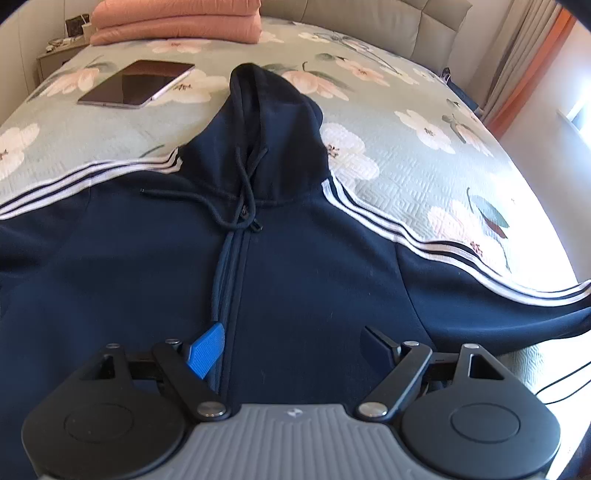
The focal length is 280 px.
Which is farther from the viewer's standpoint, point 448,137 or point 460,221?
point 448,137

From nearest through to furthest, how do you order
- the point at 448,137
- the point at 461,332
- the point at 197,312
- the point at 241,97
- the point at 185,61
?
the point at 197,312
the point at 461,332
the point at 241,97
the point at 185,61
the point at 448,137

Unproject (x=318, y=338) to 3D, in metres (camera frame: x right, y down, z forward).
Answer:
(0.027, 0.079, 0.259)

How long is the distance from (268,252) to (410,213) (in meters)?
0.259

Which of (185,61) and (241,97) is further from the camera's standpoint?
(185,61)

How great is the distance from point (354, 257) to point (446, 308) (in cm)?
15.3

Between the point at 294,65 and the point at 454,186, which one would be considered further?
the point at 294,65

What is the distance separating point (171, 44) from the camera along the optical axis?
1.948 ft

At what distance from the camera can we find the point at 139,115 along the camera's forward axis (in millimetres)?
381

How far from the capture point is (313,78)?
0.617 m

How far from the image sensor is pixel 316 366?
0.244 metres

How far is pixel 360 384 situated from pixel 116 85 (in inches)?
27.79

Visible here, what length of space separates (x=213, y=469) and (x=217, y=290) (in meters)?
0.221

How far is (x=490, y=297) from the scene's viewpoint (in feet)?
1.153

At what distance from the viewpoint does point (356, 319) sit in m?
0.280

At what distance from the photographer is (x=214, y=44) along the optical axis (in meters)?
0.642

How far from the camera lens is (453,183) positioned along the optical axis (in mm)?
524

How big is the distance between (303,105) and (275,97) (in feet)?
0.190

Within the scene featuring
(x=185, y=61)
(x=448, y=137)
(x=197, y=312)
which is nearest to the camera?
(x=197, y=312)

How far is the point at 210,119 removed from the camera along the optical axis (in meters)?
0.412

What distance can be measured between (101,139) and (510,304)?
74.5 centimetres

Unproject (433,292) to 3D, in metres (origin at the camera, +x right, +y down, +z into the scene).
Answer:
(0.192, 0.048, 0.331)

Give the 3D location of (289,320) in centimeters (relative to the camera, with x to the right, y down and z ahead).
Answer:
(-0.1, 6.1, 26.1)
